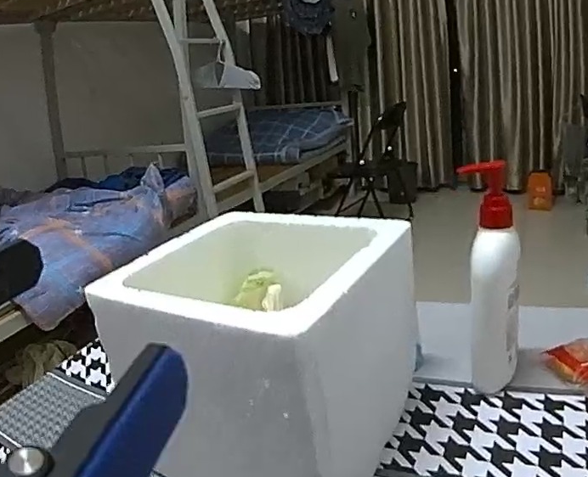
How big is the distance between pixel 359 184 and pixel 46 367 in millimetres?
2711

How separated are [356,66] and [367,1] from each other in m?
0.55

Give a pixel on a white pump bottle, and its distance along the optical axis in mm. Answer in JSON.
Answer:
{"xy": [494, 302], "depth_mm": 391}

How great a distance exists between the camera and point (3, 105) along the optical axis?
2297mm

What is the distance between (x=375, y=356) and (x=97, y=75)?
9.862 feet

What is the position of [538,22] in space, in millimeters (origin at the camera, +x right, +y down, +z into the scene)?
(1708, -1559, 3207)

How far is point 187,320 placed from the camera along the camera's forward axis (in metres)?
0.28

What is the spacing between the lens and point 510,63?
3.34m

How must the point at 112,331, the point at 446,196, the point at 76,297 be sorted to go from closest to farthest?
the point at 112,331, the point at 76,297, the point at 446,196

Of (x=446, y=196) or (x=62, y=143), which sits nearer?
(x=62, y=143)

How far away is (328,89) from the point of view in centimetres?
405.2

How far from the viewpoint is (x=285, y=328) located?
0.26 m

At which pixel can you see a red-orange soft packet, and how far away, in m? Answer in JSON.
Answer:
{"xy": [585, 360], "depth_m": 0.398}

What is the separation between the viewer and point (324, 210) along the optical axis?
368.9 centimetres

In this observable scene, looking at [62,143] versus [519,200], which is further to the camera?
[519,200]

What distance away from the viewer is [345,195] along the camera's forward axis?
11.881ft

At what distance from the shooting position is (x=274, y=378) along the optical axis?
0.873 ft

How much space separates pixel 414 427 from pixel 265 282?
0.17m

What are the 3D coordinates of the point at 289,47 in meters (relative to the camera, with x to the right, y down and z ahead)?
(-0.076, -1.562, 4.117)
